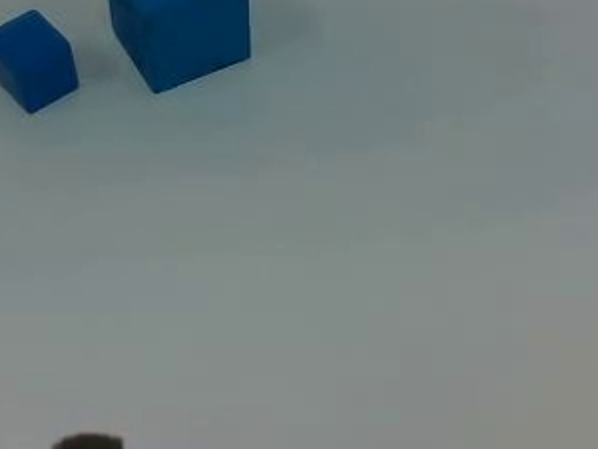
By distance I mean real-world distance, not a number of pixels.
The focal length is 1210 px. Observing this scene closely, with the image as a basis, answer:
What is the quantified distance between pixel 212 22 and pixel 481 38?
12.6 cm

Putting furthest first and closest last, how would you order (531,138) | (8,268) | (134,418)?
1. (531,138)
2. (8,268)
3. (134,418)

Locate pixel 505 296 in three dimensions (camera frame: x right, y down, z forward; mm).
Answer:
(78, 27, 475)

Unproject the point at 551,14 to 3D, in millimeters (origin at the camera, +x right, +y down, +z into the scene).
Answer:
(115, -97, 575)

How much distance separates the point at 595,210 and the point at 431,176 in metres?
0.07

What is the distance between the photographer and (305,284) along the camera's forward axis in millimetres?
477

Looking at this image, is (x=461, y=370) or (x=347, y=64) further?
(x=347, y=64)

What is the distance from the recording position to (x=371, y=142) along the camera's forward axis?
0.52 m

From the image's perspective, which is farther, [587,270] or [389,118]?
[389,118]

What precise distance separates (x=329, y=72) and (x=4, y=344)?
0.639ft

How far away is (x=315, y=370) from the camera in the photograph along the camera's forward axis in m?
0.45

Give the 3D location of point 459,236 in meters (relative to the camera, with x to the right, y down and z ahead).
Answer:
(0.063, 0.005, 0.492)

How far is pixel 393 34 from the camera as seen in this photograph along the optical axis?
566mm

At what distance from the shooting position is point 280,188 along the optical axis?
50.7 cm

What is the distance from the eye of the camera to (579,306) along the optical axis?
1.550ft

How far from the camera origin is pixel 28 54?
517 millimetres

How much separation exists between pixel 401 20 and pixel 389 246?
0.13m

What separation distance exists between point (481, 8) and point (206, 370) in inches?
9.16

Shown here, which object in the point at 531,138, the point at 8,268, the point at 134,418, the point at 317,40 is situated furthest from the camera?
the point at 317,40

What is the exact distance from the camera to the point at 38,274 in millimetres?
477

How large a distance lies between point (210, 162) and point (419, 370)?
0.13 meters

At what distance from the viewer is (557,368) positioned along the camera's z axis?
45.5 cm

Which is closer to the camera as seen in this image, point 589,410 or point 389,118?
point 589,410
